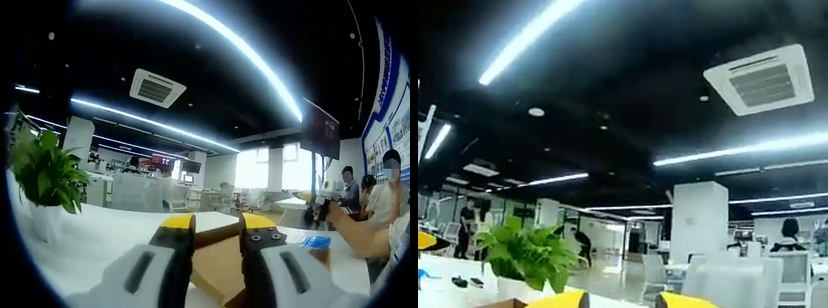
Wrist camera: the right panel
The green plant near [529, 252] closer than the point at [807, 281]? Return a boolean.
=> True
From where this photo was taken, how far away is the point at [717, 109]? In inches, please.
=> About 114.4 inches
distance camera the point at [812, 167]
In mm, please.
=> About 3977 millimetres
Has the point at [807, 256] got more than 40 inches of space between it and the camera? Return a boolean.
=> True
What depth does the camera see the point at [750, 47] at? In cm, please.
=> About 188.9 centimetres
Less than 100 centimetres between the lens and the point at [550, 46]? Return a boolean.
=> False
